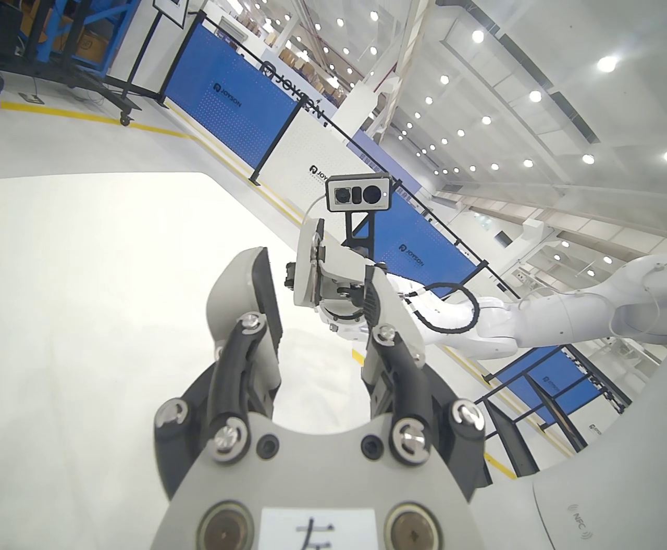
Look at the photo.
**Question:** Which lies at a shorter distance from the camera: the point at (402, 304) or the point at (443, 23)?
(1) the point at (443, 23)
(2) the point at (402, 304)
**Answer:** (2) the point at (402, 304)

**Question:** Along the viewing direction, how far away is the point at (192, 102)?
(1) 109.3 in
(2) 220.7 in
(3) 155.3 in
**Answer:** (1) 109.3 in

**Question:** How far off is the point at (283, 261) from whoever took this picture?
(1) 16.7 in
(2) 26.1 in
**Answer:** (2) 26.1 in

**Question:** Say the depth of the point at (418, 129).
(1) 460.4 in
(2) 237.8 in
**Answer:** (2) 237.8 in

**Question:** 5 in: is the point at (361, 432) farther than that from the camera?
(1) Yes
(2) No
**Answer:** (2) No

